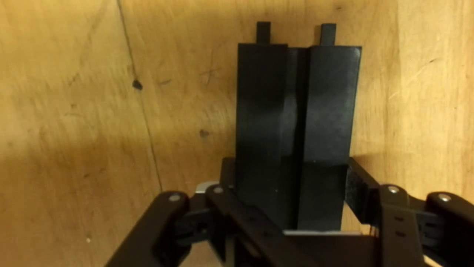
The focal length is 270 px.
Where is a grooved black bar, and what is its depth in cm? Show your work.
Position in the image: (334, 60)
Edge pixels: (304, 136), (350, 139)
Apparent size = √((350 − 304)² + (139 − 136)²) = 46 px
True size ≈ 2.5 cm
Distance from the camera = focal length × true size ÷ apparent size = 270 × 2.5 ÷ 46 = 14.7 cm
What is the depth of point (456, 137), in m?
0.168
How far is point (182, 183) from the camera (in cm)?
17.1
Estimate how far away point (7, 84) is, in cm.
15.7
